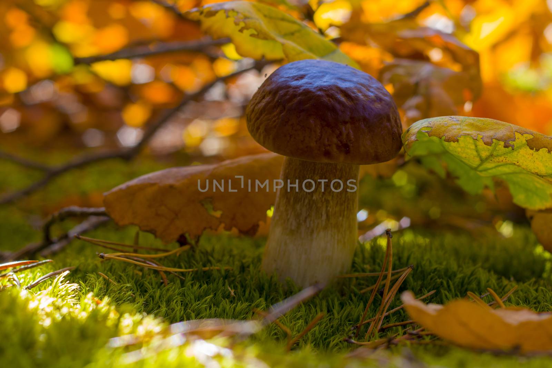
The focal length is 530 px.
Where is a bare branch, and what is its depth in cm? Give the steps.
Pixel: (156, 50)
Edges: (74, 60), (229, 41)
Size in pixels = √((229 − 74)² + (60 − 41)²) = 156 px
True size ≈ 11.0 cm
Depth = focal length × true size / size in pixels = 530 × 11.0 / 156 = 37.4 cm
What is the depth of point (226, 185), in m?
0.26
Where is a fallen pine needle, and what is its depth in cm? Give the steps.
Pixel: (158, 267)
Edges: (98, 255), (230, 268)
Size in pixels = √((230 − 98)² + (268 − 255)²) = 133 px
True size ≈ 5.4 cm
Depth = focal length × true size / size in pixels = 530 × 5.4 / 133 = 21.5 cm
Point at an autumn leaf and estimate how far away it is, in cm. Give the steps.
Pixel: (195, 206)
Edges: (107, 212), (279, 176)
Size in pixels = √((279 − 107)² + (212 − 176)²) = 176 px
True size ≈ 8.5 cm
Depth = focal length × true size / size in pixels = 530 × 8.5 / 176 = 25.6 cm
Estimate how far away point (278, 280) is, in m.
0.23
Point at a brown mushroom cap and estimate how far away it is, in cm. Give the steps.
Pixel: (325, 114)
Edges: (250, 102), (401, 127)
Size in pixels = √((401 − 250)² + (127 − 102)²) = 153 px
True size ≈ 6.0 cm
Depth = focal length × true size / size in pixels = 530 × 6.0 / 153 = 20.8 cm
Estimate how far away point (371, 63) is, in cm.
30.9
